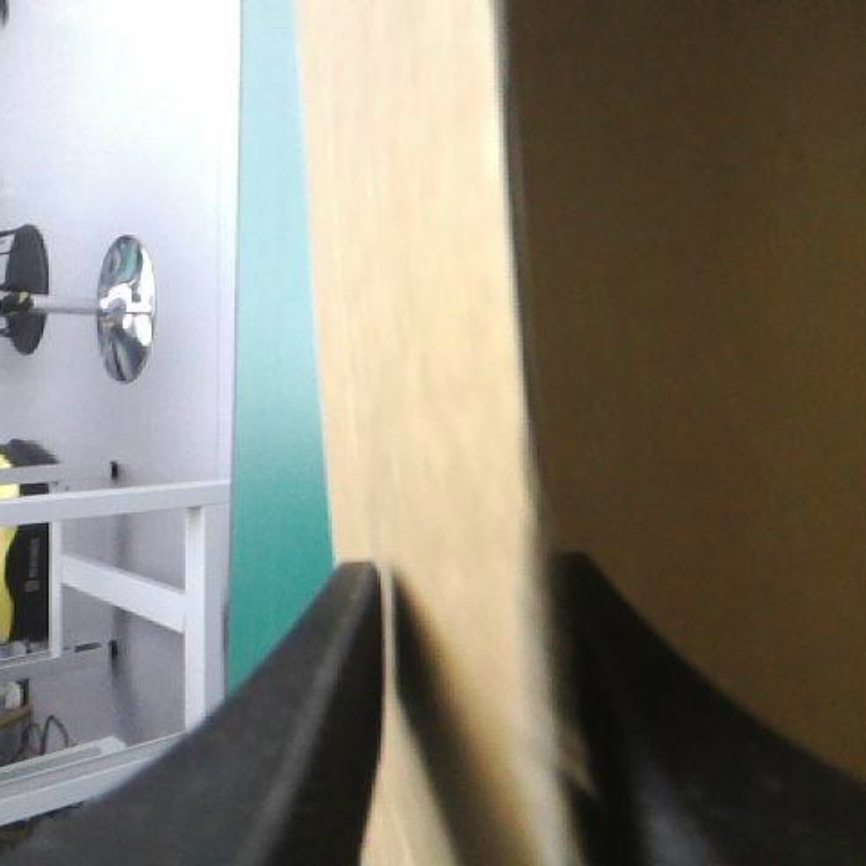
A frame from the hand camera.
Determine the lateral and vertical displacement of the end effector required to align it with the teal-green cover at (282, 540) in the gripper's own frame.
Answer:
left by 9.5 centimetres and down by 18.9 centimetres
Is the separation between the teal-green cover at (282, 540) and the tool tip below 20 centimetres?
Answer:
no
